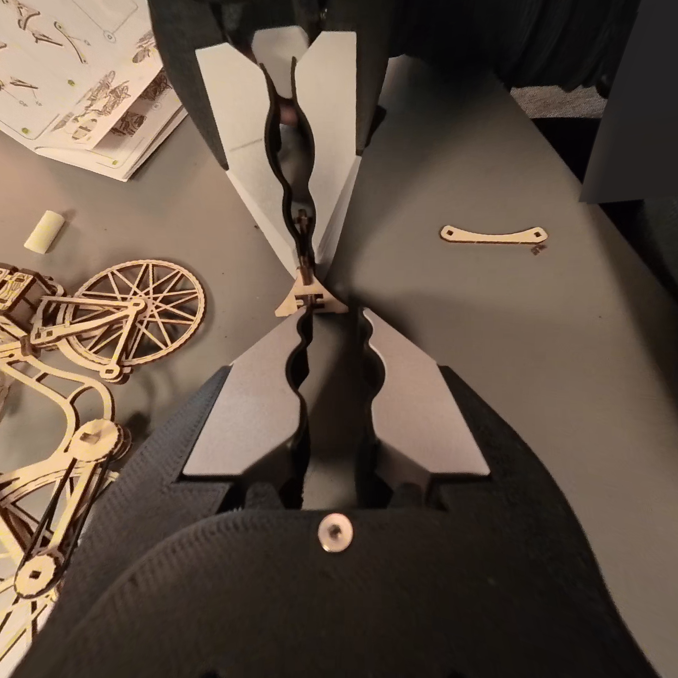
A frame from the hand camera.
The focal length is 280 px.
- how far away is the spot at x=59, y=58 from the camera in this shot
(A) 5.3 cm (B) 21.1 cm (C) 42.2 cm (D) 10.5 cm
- (B) 21.1 cm
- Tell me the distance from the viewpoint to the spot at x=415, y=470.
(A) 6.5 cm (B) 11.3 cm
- (A) 6.5 cm
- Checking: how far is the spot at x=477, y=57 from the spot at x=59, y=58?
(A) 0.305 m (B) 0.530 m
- (A) 0.305 m
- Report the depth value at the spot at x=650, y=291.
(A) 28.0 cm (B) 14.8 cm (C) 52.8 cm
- (B) 14.8 cm
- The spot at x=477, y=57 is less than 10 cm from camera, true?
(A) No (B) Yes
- (A) No
